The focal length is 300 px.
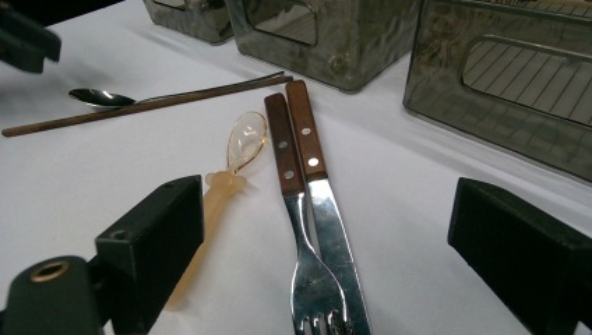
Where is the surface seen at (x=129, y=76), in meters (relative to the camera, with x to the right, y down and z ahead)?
(-0.172, -0.094, 0.311)

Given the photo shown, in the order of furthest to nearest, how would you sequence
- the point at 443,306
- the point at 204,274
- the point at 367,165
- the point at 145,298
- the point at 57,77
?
the point at 57,77, the point at 367,165, the point at 204,274, the point at 443,306, the point at 145,298

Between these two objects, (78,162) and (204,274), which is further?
(78,162)

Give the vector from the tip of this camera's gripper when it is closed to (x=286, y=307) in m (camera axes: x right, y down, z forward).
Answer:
(-0.013, 0.055, 0.021)

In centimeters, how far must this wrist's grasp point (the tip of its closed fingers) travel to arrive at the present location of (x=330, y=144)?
9.4

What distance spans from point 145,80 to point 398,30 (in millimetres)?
239

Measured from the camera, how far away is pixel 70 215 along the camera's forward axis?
18.8 centimetres

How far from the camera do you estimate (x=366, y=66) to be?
0.756 feet

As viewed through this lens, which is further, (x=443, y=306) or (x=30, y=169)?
(x=30, y=169)

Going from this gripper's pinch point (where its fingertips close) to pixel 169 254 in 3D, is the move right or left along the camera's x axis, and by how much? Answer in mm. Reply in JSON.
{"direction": "left", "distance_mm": 40}

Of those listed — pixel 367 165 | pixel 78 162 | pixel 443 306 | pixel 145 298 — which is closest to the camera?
pixel 145 298

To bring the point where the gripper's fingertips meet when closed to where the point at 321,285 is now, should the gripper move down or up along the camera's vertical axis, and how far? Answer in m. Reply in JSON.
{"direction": "down", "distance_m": 0.047}

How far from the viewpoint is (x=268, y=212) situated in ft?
0.557

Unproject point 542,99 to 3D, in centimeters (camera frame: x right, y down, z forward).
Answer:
(15.6, -4.3, 19.1)

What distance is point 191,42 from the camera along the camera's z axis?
1.149 feet

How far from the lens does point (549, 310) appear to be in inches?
2.53

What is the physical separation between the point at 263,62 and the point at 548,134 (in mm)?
228

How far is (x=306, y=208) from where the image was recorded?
168 millimetres

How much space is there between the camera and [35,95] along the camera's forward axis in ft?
1.012

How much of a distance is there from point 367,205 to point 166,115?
18.2cm

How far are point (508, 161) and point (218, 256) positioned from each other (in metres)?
0.170

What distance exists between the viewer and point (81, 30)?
0.429 metres

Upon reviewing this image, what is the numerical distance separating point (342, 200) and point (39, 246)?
17.7 cm

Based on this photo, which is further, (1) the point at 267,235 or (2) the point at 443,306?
(1) the point at 267,235

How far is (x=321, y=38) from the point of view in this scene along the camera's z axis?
224 millimetres

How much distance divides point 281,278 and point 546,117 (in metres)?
0.157

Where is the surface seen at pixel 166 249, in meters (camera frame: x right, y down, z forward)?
(-0.031, 0.020, 0.073)
